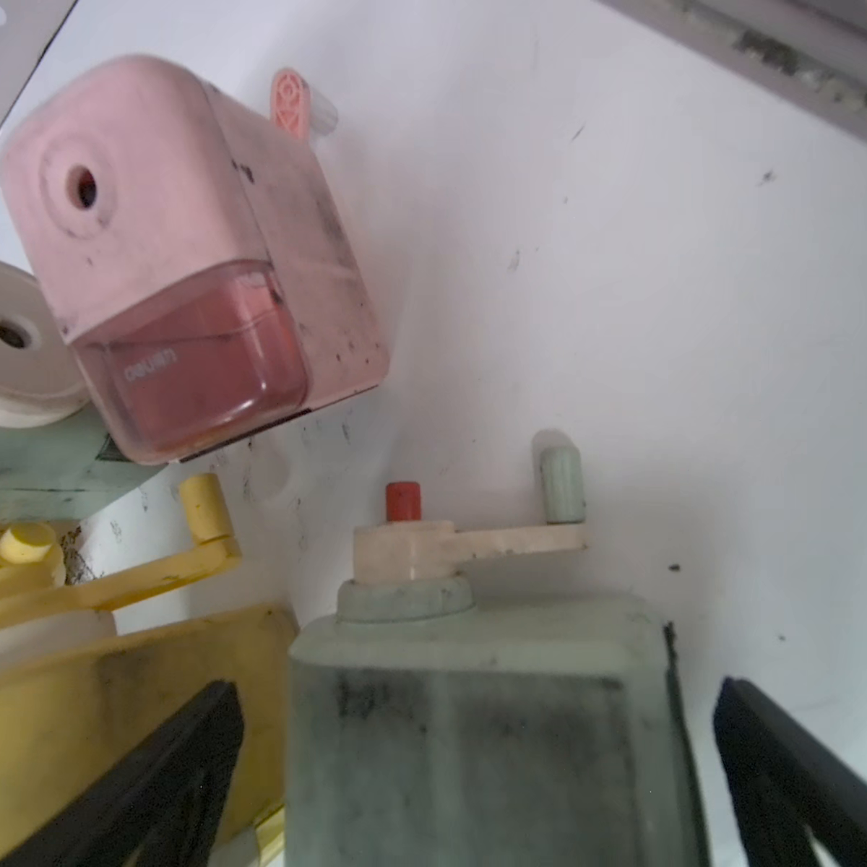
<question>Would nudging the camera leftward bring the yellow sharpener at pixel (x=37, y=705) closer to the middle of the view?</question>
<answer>Yes.</answer>
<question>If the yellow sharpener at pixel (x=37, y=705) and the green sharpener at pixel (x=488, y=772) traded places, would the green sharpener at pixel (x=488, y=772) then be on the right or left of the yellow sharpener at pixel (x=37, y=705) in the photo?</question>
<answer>Left.</answer>
